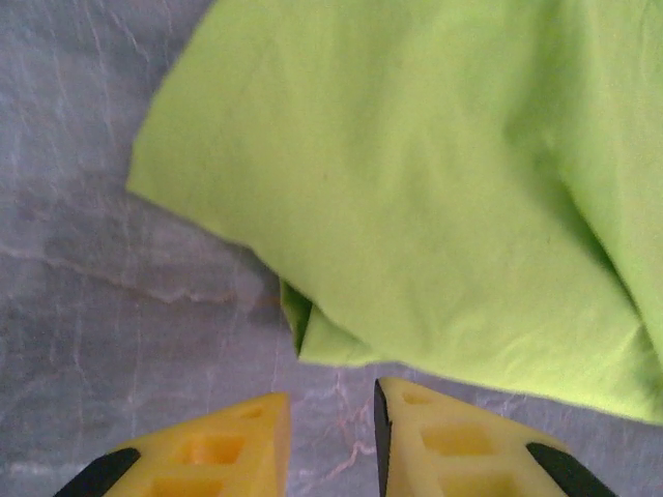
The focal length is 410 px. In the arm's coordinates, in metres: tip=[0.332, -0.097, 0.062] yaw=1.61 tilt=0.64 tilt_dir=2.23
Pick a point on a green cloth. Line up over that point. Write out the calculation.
Green cloth: at (440, 166)
Where the gripper would land: (253, 339)
Error right in the picture ≈ 0.071 m
Error up in the picture ≈ 0.059 m
Picture right, in the arm's axes = (cos(yaw), sin(yaw)) = (cos(1.61), sin(1.61)) = (-0.039, 0.999)
Picture up, in the arm's axes = (-sin(yaw), cos(yaw)) = (-0.999, -0.039)
Move = error right · picture right + error up · picture up = 0.071 · (-0.039, 0.999) + 0.059 · (-0.999, -0.039) = (-0.062, 0.069) m
Target = tip + move = (0.332, -0.097) + (-0.062, 0.069) = (0.270, -0.028) m
Distance to move = √((-0.062)² + 0.069²) = 0.093 m
Lined up already (within 0.02 m)? 0.093 ≥ 0.02, so no
